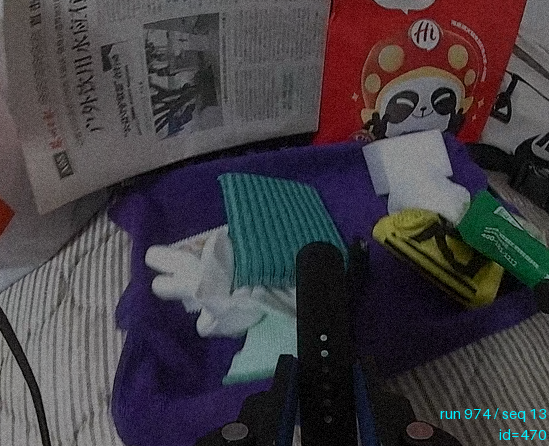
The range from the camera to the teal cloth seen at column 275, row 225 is 250 millimeters.
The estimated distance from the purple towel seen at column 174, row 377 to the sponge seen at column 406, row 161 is 258 millimeters.
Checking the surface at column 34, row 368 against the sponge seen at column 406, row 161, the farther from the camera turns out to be the sponge seen at column 406, row 161.
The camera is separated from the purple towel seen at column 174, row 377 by 175 millimeters.
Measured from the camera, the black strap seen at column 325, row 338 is 123 millimeters away.
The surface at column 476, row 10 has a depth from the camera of 265 millimeters.
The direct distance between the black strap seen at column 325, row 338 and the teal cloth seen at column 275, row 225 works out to 136 millimeters.
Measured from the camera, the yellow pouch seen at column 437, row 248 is 238 millimeters away.
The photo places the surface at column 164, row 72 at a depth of 256 millimeters.
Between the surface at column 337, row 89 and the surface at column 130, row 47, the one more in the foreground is the surface at column 130, row 47.
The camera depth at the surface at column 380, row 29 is 276 millimeters.
